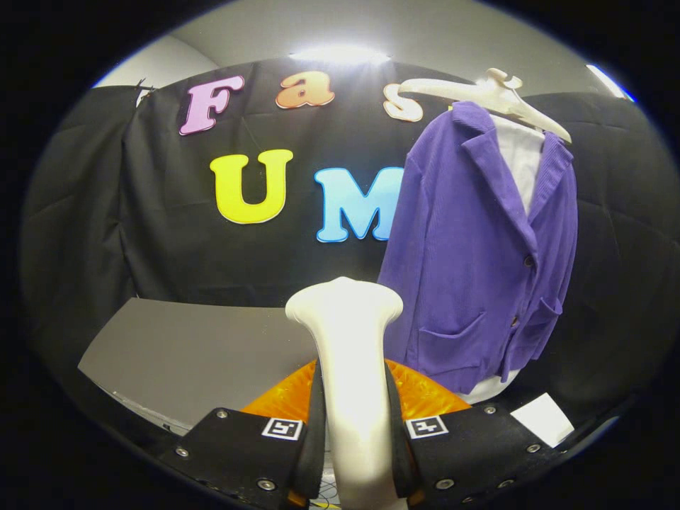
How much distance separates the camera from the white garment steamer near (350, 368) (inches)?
Approximately 4.3 in.
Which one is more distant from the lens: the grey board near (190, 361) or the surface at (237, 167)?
The surface at (237, 167).
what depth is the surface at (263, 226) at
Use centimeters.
Approximately 81.3 cm.
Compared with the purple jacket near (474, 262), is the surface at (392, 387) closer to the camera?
Yes.
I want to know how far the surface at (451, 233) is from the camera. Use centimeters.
Approximately 28.1 cm.
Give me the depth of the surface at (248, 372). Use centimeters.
Approximately 25.9 cm.
